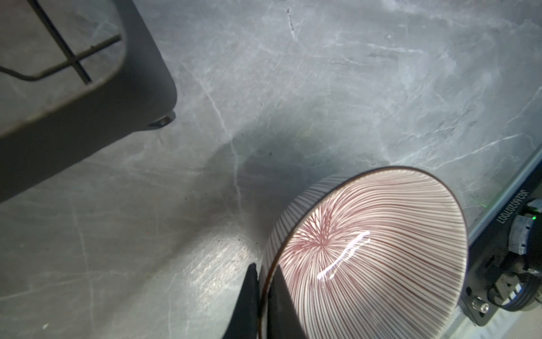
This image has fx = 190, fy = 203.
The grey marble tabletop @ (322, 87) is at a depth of one hundred thirty-six millimetres.
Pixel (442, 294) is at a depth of one hundred twelve millimetres.
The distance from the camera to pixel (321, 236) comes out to one hundred twenty-eight millimetres.
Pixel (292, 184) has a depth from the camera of one hundred thirty-seven millimetres.
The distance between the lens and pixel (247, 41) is one hundred twenty-one millimetres.
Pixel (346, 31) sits one hundred thirty-six millimetres from the camera.
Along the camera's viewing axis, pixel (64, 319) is one hundred twelve millimetres out.
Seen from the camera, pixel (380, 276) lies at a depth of one hundred twenty-five millimetres.
